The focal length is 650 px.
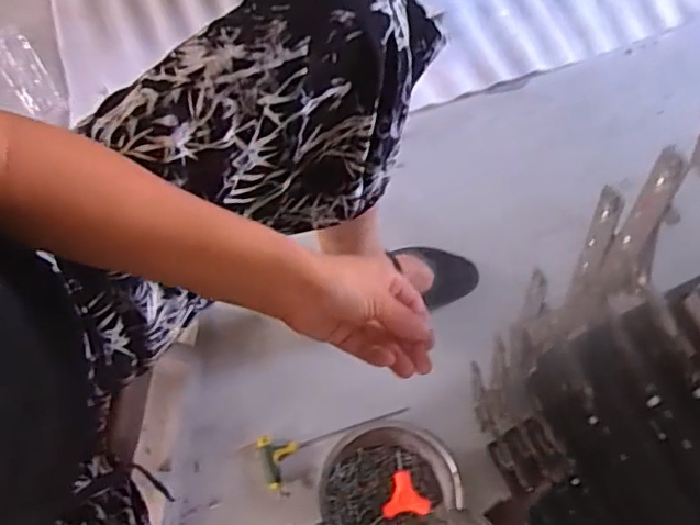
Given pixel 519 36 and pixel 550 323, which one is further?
pixel 519 36

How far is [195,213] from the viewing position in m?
0.436

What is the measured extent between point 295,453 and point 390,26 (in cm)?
58.0

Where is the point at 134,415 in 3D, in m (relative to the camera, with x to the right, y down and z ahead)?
(-0.203, 0.145, 0.612)

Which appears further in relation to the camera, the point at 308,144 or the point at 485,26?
the point at 485,26

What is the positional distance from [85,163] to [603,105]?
90.2 cm

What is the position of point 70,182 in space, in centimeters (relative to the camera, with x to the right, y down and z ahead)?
(-17.7, -5.0, 41.1)

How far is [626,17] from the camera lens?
1.177 metres

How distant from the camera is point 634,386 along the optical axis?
527mm

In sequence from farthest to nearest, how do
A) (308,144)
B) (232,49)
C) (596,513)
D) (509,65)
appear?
(509,65) → (596,513) → (308,144) → (232,49)

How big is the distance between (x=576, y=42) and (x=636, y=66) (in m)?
0.117

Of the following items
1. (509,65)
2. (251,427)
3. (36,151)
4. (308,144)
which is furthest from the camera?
(509,65)

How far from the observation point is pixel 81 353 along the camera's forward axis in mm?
493

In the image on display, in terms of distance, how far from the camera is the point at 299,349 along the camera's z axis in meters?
0.935

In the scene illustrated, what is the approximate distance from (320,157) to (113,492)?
326mm

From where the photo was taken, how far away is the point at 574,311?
0.527 m

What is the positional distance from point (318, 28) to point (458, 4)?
742 millimetres

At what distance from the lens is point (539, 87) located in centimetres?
109.8

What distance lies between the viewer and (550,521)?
2.561 feet

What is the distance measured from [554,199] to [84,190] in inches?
29.98

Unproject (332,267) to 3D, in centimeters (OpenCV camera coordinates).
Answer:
(-1.2, 0.4, 45.9)

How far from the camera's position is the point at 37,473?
0.407 meters

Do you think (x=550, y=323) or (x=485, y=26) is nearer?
(x=550, y=323)
